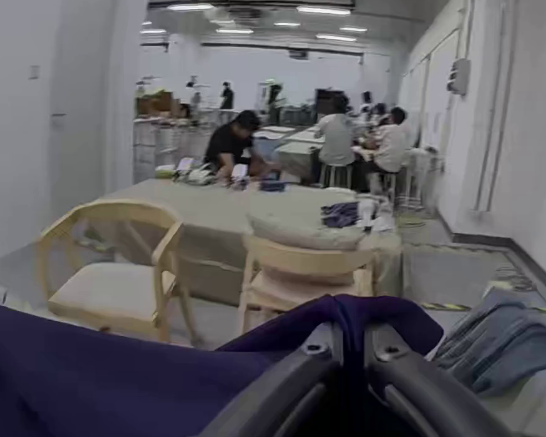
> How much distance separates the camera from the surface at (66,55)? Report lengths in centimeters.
281.1 centimeters
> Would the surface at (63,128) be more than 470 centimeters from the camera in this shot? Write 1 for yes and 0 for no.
0
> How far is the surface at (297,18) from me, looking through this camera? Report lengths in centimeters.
519.6 centimeters
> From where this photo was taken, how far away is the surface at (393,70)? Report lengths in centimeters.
506.2 centimeters
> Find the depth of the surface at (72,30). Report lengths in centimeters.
276.4 centimeters
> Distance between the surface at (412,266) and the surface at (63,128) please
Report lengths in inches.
134.9 inches
